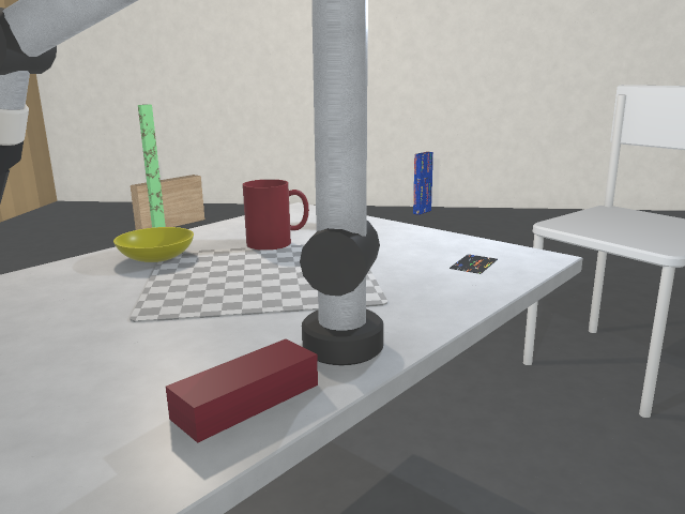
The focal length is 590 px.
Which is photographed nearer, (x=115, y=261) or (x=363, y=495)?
(x=115, y=261)

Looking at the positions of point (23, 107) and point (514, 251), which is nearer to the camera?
point (23, 107)

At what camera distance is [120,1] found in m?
0.621

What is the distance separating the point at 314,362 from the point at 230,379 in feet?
0.294

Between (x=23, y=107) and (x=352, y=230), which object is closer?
(x=352, y=230)

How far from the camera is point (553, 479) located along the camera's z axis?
1378 millimetres

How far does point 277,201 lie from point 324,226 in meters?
0.429

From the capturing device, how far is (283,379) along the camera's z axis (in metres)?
0.580

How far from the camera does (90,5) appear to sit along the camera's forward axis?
2.033 ft

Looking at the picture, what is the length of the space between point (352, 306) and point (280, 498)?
2.778ft

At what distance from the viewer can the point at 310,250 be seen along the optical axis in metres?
0.626

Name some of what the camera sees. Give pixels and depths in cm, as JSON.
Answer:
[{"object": "mug", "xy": [270, 213], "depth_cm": 104.3}, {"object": "block", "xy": [240, 389], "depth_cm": 54.5}, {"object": "card", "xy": [473, 263], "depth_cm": 97.8}, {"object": "bowl", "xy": [153, 241], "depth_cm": 107.3}]

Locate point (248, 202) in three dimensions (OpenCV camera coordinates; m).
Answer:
(-0.165, -0.095, 1.046)

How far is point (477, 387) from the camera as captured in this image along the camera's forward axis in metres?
1.775

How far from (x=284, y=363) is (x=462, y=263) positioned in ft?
1.566

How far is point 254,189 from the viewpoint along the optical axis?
1031 millimetres

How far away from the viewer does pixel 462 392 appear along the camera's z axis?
1.747 metres

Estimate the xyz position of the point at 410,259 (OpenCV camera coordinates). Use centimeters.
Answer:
(11.5, 0.5, 100.7)
